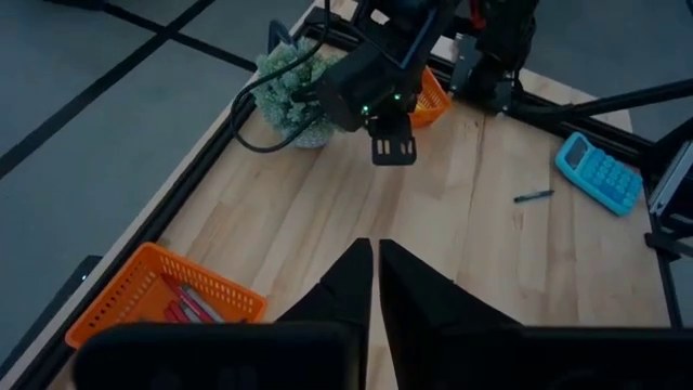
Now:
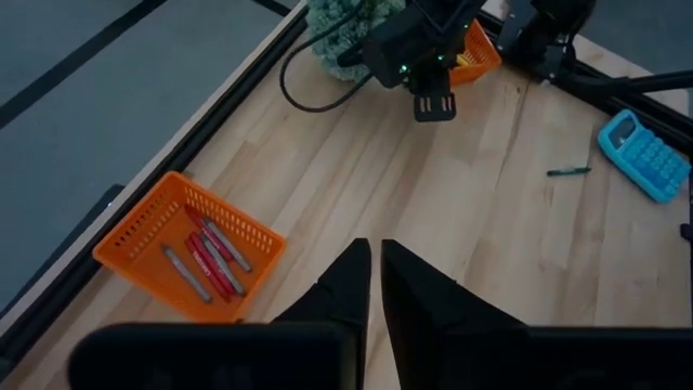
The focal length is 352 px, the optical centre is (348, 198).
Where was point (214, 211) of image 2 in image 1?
[192, 277]
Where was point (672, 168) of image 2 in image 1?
[626, 182]
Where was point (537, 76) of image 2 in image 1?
[492, 109]
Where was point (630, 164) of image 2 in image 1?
[588, 182]
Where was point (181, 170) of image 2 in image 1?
[155, 240]
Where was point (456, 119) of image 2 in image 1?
[418, 161]
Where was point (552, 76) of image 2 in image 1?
[505, 108]
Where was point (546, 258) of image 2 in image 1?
[524, 283]
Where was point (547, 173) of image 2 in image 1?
[514, 200]
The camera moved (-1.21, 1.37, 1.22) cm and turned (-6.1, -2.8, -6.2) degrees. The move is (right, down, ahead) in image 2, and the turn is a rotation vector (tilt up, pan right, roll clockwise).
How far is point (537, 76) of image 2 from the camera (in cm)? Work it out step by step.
In image 1: (492, 109)
Lens distortion: small
With the camera's turn undone = (492, 109) rotated by (6.1, 2.8, 6.2) degrees = (529, 84)
Disparity in x = 529 - 537 = -8 px, too small to triangulate
Depth by eye ~ 65.5 cm
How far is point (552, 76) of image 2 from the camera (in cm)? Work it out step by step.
In image 1: (505, 108)
Lens distortion: small
With the camera's turn undone = (505, 108) rotated by (6.1, 2.8, 6.2) degrees = (543, 84)
Disparity in x = 543 - 552 = -9 px, too small to triangulate
Depth by eye ~ 64.0 cm
